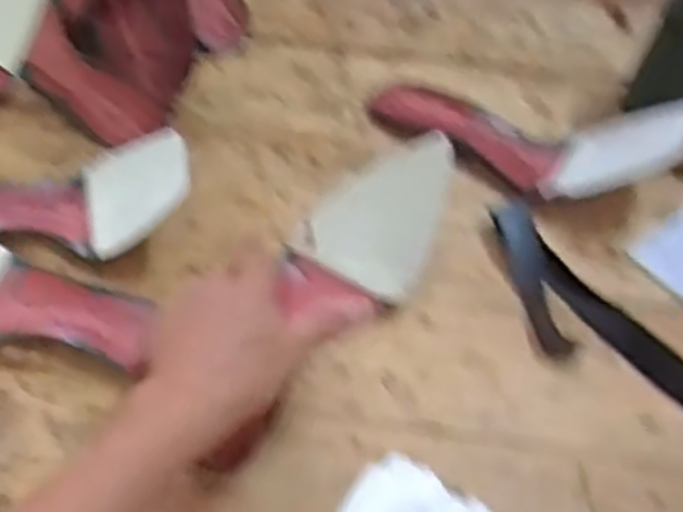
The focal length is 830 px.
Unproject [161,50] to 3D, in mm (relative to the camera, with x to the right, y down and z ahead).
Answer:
(-150, -170, 679)

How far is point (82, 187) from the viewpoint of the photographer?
609mm

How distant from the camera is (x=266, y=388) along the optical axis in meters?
0.432

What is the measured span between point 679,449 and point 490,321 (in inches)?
5.35

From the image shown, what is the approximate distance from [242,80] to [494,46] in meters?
0.232

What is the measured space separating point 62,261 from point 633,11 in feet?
1.932

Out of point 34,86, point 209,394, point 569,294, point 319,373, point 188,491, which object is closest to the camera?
point 209,394

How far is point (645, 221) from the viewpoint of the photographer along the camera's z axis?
67.0cm

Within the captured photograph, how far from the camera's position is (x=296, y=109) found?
704 millimetres

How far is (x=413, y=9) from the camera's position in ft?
2.669

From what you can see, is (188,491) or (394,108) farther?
(394,108)

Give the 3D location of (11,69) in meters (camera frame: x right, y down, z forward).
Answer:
(-0.285, -0.162, 0.691)

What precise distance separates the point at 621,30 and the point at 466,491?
1.595 feet

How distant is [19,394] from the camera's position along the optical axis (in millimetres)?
511

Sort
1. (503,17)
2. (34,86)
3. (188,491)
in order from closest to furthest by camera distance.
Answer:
1. (188,491)
2. (34,86)
3. (503,17)

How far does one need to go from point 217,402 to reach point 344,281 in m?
0.209

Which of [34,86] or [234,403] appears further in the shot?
[34,86]

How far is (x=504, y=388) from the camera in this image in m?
0.555

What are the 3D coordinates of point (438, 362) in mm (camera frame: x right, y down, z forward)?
(62, 71, 562)

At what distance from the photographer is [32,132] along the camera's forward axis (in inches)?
25.31

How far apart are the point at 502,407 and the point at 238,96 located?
34.2 cm

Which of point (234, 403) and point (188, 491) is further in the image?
point (188, 491)

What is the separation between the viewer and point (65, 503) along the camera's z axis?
1.111 feet
